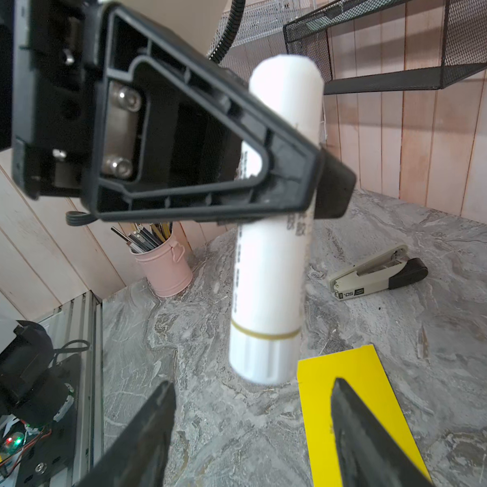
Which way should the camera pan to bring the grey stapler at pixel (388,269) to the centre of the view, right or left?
Right.
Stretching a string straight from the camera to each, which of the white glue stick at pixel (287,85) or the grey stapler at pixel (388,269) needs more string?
The grey stapler.
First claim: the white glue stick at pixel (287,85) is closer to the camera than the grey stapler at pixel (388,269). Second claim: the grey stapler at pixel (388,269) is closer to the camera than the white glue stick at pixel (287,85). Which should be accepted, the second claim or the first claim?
The first claim.
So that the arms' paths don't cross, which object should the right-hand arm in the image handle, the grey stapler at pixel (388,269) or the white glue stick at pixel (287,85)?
The grey stapler.
